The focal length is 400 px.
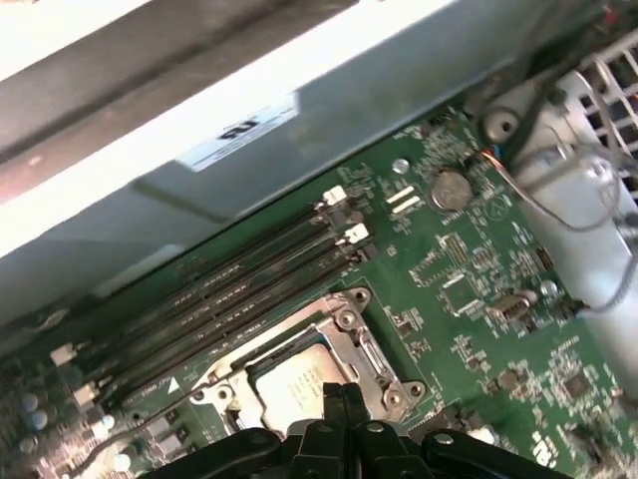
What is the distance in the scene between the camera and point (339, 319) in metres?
0.19

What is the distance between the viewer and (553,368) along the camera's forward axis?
0.20 m

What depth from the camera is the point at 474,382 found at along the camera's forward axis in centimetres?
20.3

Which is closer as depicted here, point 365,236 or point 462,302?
point 365,236

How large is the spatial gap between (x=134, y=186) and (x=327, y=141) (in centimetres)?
8.2

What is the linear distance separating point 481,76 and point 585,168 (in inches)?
3.37

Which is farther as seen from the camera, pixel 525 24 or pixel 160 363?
pixel 160 363

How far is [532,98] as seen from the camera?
0.735ft

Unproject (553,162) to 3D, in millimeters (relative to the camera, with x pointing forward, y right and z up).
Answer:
(225, 135, 47)

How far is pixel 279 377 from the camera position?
0.620 ft

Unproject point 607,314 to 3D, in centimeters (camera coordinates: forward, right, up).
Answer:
(22.3, 16.5, -4.0)

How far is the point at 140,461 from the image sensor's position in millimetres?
192

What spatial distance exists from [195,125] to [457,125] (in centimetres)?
18.4

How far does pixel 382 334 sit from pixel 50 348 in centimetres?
16.5

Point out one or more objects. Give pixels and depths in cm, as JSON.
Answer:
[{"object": "cpu", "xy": [294, 374], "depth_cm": 18.9}]

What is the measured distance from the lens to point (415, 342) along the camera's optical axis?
0.20 m

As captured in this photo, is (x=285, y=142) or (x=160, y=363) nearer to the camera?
(x=285, y=142)

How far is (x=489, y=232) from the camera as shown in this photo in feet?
0.67
